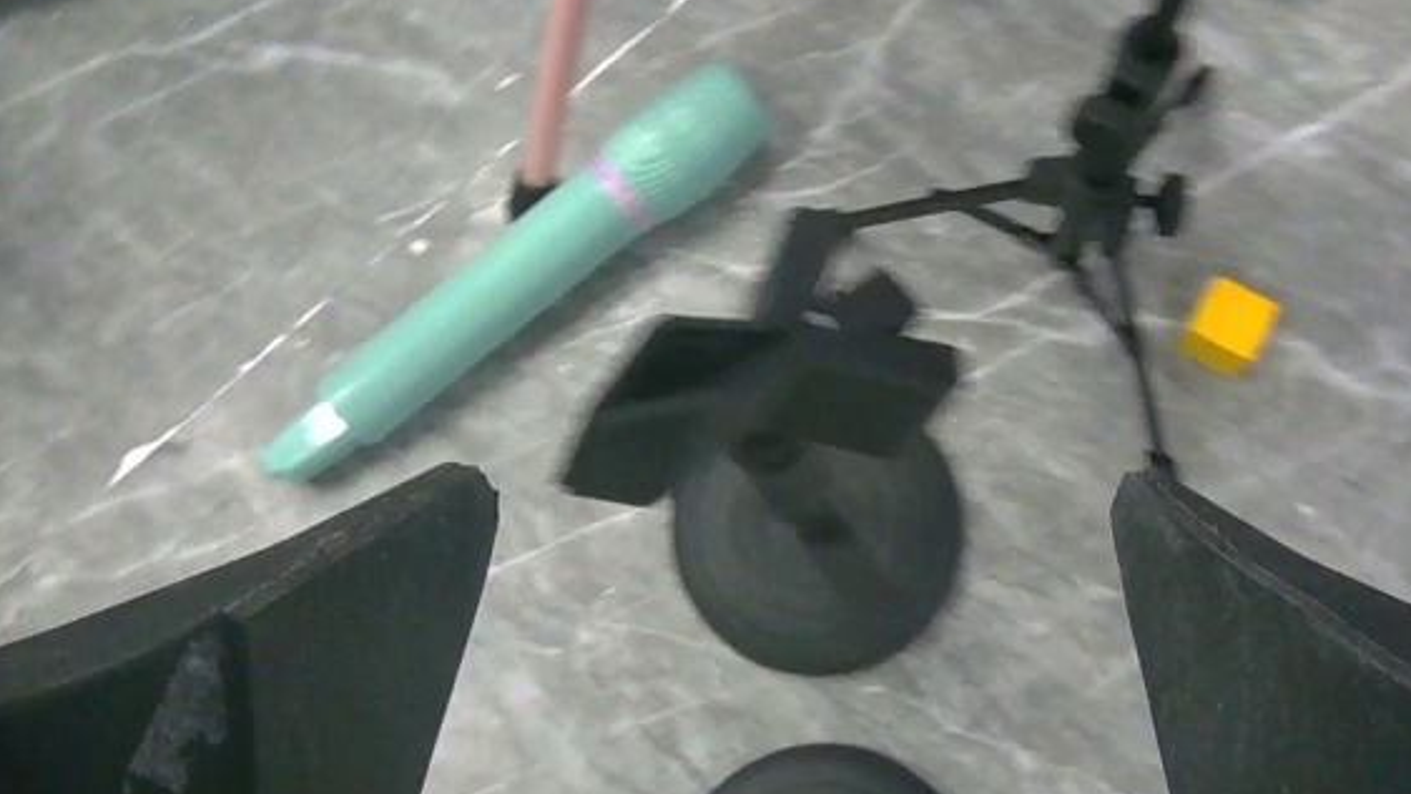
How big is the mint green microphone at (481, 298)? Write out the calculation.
Physical size ≈ 23.3 cm
Opposite edges: (261, 464), (751, 96)
Apparent size = √((751 - 261)² + (464 - 96)²) = 613 px
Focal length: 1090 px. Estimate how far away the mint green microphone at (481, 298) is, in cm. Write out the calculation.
Distance = focal length × physical size / apparent size = 1090 × 23.3 / 613 = 41.4 cm
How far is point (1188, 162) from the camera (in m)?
0.45
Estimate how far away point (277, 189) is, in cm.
46.6
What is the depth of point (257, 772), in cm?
9.1
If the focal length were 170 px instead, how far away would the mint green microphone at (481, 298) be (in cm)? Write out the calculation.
Distance = focal length × physical size / apparent size = 170 × 23.3 / 613 = 6.5 cm
